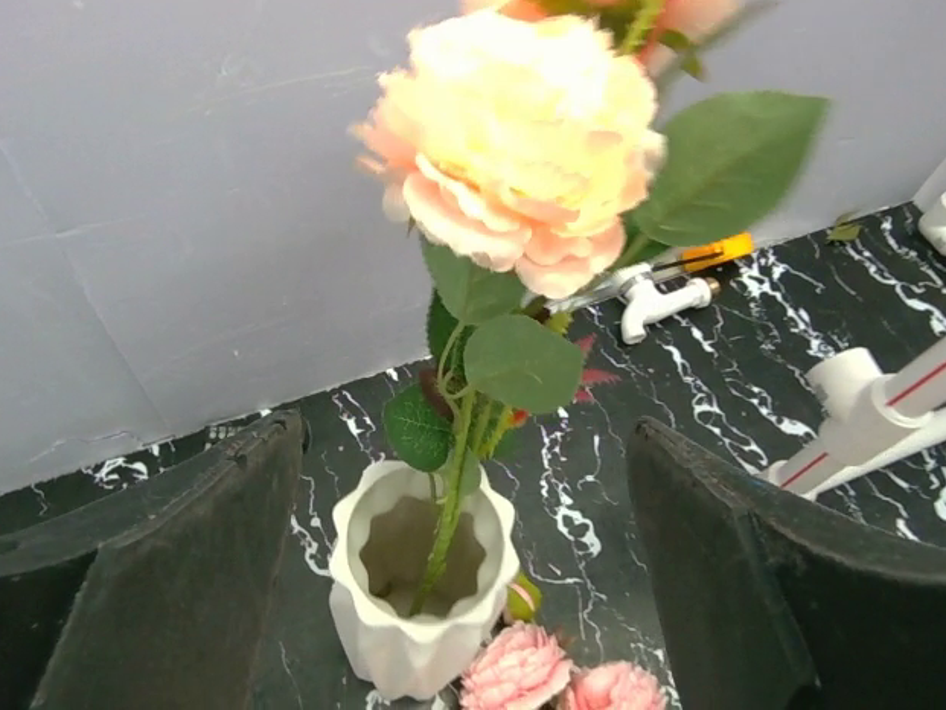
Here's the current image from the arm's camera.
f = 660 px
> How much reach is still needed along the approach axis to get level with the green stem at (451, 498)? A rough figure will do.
3 cm
